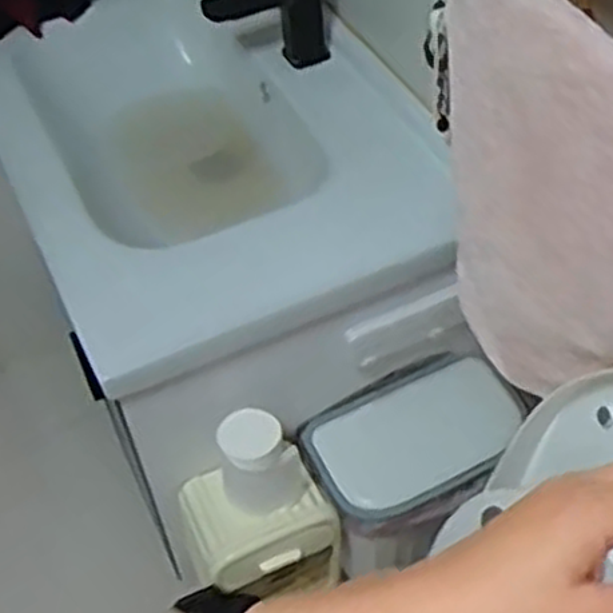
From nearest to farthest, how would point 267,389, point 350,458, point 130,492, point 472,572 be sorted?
point 472,572 < point 267,389 < point 350,458 < point 130,492

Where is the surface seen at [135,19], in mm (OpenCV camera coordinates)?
(-220, -373, 1234)

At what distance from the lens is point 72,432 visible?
1.835 meters

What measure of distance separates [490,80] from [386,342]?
0.421m

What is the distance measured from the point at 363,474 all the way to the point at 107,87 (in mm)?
595

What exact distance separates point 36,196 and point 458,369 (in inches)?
23.46

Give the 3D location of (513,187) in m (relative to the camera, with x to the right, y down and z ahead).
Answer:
(0.164, -0.094, 0.727)

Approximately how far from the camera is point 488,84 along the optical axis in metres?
0.700

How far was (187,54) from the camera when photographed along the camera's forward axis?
1.215 m

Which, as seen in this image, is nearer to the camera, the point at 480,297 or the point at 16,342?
the point at 480,297

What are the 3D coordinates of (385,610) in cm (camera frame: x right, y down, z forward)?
(3.0, 11.6, 35.5)

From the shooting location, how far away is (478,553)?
35.7 centimetres

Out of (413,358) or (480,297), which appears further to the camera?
(413,358)

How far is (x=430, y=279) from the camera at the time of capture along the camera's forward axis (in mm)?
999

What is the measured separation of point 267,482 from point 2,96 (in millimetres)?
610

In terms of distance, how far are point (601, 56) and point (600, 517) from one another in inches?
12.72

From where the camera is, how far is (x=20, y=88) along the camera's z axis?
1.226m

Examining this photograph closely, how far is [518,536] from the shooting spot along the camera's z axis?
351mm

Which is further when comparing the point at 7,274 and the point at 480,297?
the point at 7,274

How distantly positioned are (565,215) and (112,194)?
73.7 cm

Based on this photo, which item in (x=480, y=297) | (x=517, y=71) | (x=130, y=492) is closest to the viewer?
(x=517, y=71)

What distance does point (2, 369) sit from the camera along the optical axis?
180.8 cm

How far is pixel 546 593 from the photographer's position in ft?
1.099
